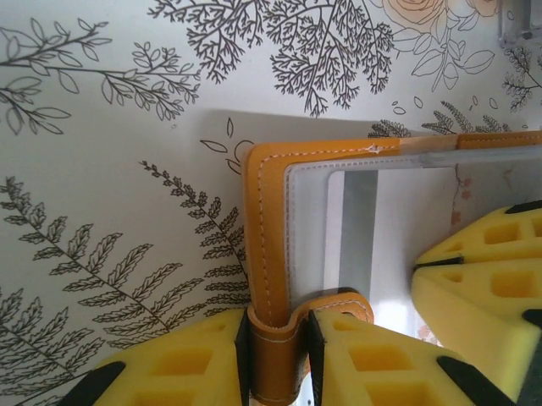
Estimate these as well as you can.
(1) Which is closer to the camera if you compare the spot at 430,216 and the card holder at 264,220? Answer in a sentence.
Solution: Between the spot at 430,216 and the card holder at 264,220, the one closer to the camera is the card holder at 264,220.
